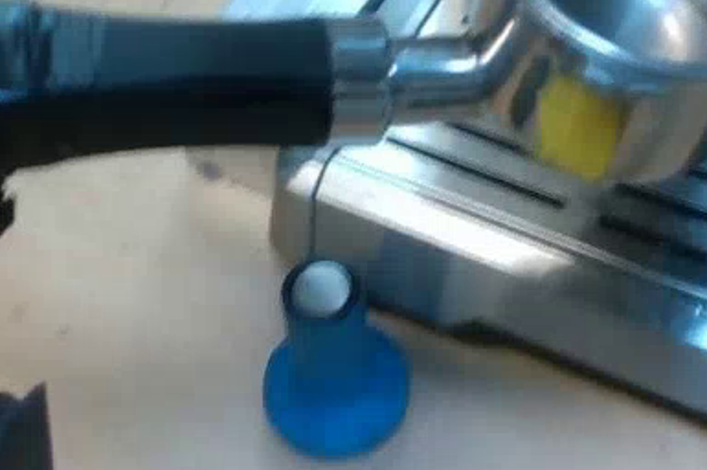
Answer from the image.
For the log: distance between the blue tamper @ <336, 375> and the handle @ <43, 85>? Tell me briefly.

The estimated distance from the handle @ <43, 85> to the blue tamper @ <336, 375> is 181 mm.

